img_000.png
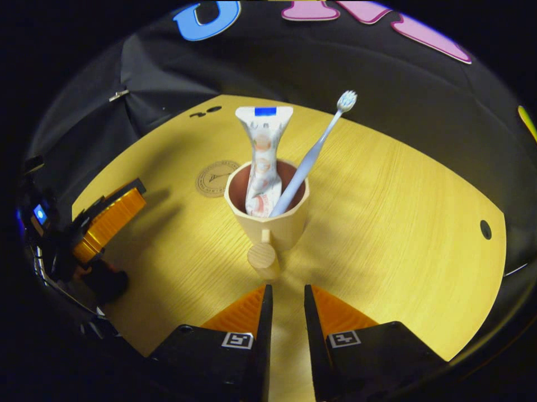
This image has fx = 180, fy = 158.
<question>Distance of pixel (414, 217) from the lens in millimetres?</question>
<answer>That's 212 mm.</answer>
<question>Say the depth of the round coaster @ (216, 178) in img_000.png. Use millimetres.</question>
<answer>Maybe 308 mm.</answer>
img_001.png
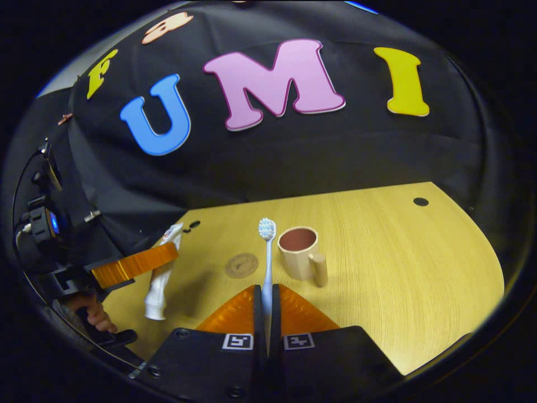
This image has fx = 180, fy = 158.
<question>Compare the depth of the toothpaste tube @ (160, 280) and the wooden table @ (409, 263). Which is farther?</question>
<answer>The farther one is the wooden table.</answer>
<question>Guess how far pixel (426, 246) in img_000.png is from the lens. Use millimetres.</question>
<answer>180 mm or so.</answer>
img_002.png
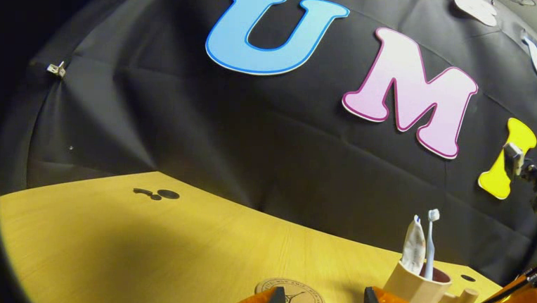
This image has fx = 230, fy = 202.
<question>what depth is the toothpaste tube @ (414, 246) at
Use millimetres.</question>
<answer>About 207 mm from the camera.</answer>
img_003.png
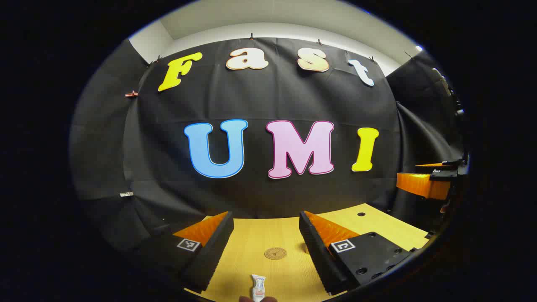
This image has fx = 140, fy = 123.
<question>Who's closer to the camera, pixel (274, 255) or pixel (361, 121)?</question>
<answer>Closer: pixel (274, 255)</answer>
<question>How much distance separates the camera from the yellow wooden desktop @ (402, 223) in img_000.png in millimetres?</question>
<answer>209 mm or so.</answer>
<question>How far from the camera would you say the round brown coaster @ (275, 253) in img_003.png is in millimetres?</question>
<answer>Somewhere near 396 mm.</answer>
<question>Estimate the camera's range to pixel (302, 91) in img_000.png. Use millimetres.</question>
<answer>Estimated at 387 mm.</answer>
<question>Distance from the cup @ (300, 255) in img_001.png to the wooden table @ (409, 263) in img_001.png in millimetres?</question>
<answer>~237 mm</answer>
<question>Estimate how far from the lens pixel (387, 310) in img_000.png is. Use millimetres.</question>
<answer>The depth is 141 mm.</answer>
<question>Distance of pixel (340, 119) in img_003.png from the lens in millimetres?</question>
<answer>Its depth is about 640 mm.</answer>
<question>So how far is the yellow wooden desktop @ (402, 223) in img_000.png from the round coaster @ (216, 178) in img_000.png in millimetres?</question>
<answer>Estimated: 316 mm.</answer>
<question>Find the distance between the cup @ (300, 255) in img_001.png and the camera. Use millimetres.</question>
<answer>Looks like 288 mm.</answer>
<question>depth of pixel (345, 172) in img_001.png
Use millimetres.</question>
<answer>553 mm, roughly.</answer>
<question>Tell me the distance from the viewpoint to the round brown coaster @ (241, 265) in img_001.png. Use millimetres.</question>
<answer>It's 413 mm away.</answer>
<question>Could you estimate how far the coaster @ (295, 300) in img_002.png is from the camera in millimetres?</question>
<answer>Roughly 198 mm.</answer>
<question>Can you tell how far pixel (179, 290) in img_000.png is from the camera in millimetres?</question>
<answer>About 193 mm from the camera.</answer>
